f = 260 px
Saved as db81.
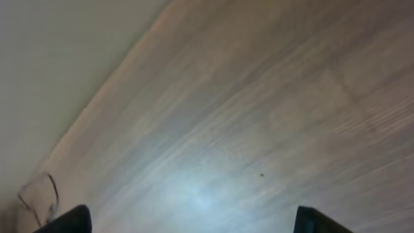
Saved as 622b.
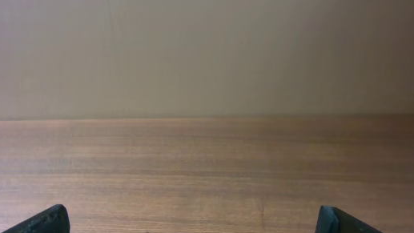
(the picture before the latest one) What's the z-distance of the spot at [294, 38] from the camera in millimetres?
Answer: 350
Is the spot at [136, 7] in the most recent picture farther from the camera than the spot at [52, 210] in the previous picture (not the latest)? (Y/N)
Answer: N
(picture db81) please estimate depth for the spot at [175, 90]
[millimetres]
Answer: 461
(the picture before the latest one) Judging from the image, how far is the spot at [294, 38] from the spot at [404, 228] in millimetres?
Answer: 248
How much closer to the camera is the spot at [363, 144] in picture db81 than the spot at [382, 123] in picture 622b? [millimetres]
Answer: 284
